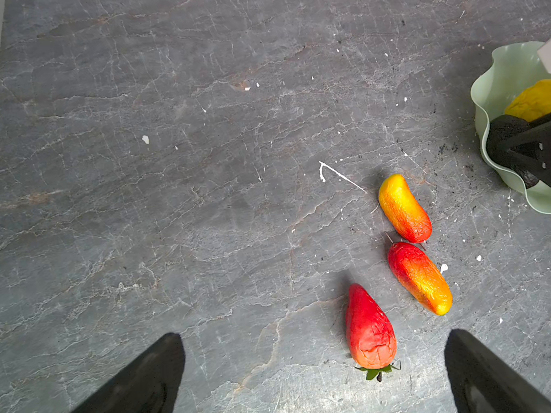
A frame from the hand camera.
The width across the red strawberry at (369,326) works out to 43mm.
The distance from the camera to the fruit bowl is 375mm.
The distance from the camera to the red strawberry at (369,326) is 260mm.
